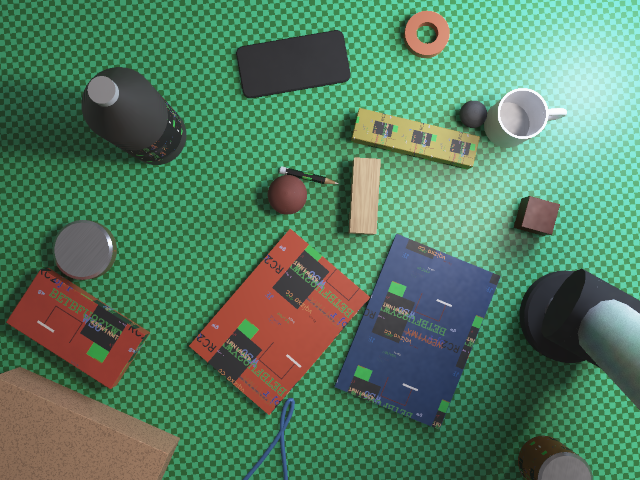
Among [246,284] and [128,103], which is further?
[246,284]

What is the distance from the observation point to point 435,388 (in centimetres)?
116.2

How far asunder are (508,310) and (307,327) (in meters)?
0.296

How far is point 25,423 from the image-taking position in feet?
3.502

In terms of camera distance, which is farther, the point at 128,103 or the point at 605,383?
the point at 605,383

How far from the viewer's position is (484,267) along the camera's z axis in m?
1.179

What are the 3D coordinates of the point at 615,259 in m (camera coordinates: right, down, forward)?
(0.434, 0.029, 1.182)

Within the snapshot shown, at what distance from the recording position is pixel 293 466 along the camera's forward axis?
116.7 cm

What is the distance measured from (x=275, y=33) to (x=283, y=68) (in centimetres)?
5.6

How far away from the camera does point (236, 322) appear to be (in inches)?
45.51

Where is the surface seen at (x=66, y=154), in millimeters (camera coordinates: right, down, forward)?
(-371, -125, 1175)

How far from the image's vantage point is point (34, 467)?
3.497 ft

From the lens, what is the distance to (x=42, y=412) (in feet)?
3.504

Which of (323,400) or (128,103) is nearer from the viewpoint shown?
(128,103)

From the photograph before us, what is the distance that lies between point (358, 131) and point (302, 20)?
192mm

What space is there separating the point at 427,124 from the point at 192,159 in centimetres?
34.5

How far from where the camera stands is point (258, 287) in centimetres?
115.8
